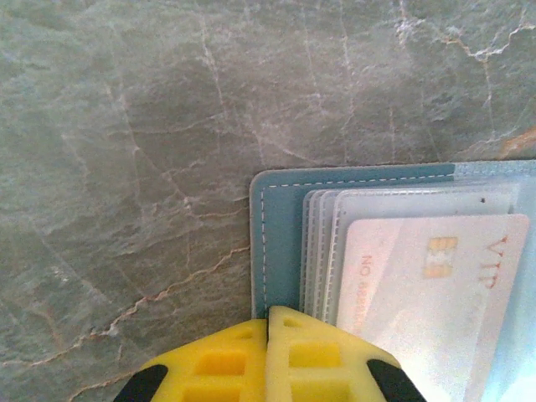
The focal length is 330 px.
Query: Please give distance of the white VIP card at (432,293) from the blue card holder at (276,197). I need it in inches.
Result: The segment joining the white VIP card at (432,293) and the blue card holder at (276,197) has a length of 2.1 inches.
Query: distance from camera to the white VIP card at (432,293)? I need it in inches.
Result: Measured from the camera, the white VIP card at (432,293) is 3.7 inches away.
